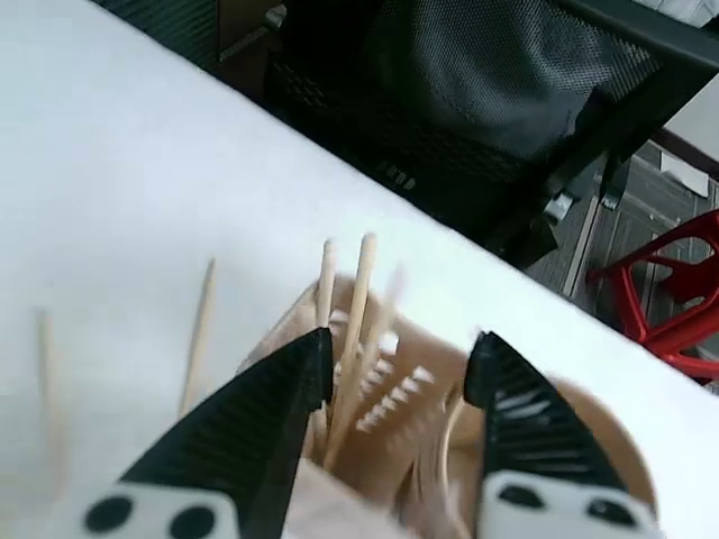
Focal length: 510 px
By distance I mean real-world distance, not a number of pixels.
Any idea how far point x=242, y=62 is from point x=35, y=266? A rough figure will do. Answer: 101 centimetres
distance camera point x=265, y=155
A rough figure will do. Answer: 44 centimetres
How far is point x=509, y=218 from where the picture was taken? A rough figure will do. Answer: 72 centimetres
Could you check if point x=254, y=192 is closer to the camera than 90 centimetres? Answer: yep
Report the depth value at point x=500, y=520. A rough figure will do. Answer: 7 centimetres
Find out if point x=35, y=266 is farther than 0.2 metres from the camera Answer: yep
